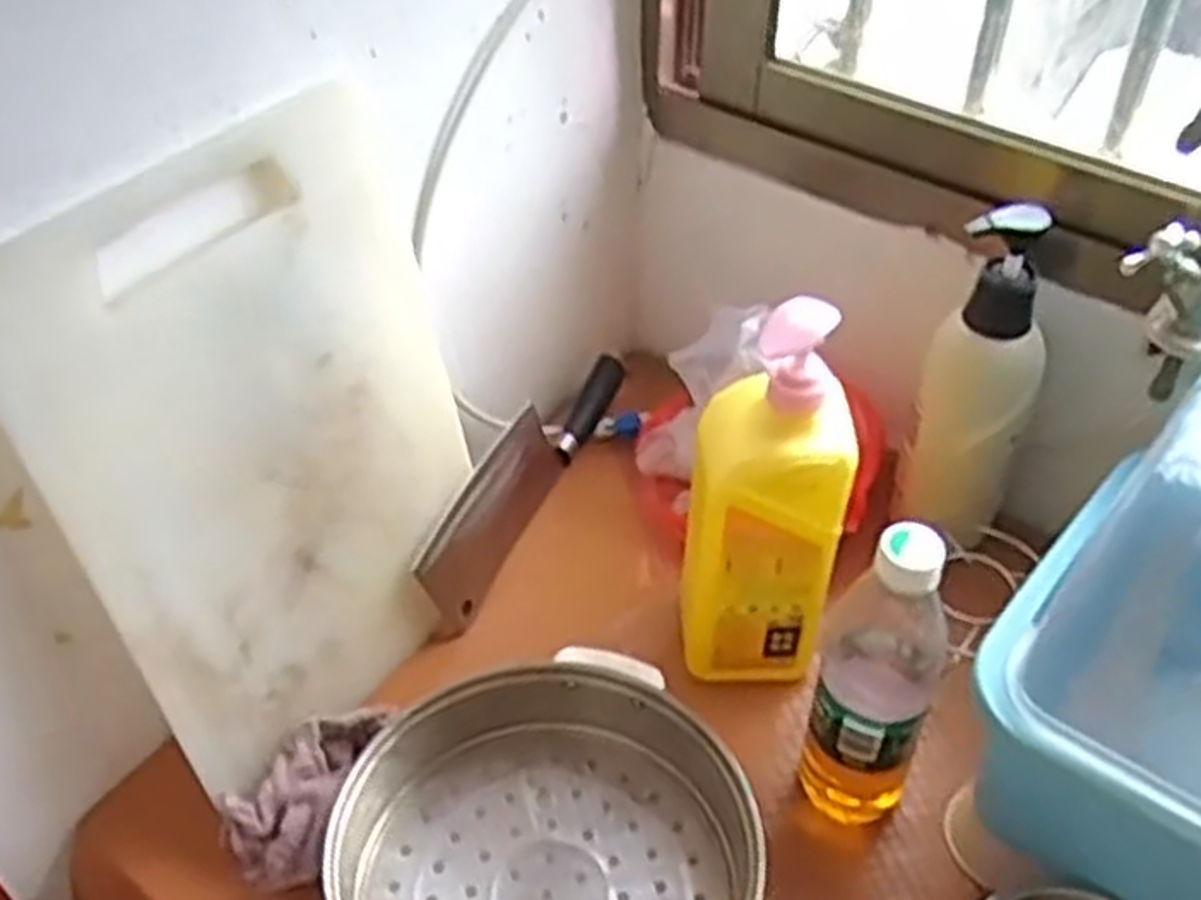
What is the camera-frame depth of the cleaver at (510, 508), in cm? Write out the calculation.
Edges: (614, 356), (436, 632)
Physical span across the line of sight: about 24.8 cm
Apparent span = sqrt((614 - 436)^2 + (632 - 356)^2) = 328 px
Focal length: about 1180 px
Depth = focal length * physical span / apparent span = 1180 * 24.8 / 328 = 89.2 cm
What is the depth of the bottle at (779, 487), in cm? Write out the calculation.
Edges: (794, 296), (752, 682)
Physical span across the line of sight: about 24.0 cm
Apparent span = sqrt((794 - 752)^2 + (682 - 296)^2) = 388 px
Depth = focal length * physical span / apparent span = 1180 * 24.0 / 388 = 73.0 cm
